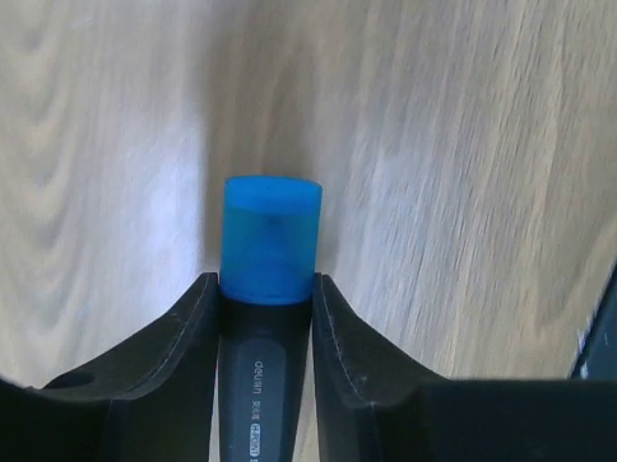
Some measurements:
Looking at this photo, what's the depth of the point at (32, 78), in m? Answer in a sentence.
Relative to the camera, the point at (32, 78) sits at a depth of 0.136 meters.
Looking at this photo, what's the depth of the point at (297, 80), in m? Answer in a sentence.
Relative to the camera, the point at (297, 80) sits at a depth of 0.141 meters.
Looking at this photo, what's the depth of the point at (102, 176), in m? Answer in a sentence.
Relative to the camera, the point at (102, 176) sits at a depth of 0.148 meters.
Looking at this photo, what's the depth of the point at (241, 217), in m? Answer in a sentence.
Relative to the camera, the point at (241, 217) sits at a depth of 0.127 meters.
Looking at this photo, what's the depth of the point at (292, 190), in m? Answer in a sentence.
Relative to the camera, the point at (292, 190) sits at a depth of 0.128 meters.
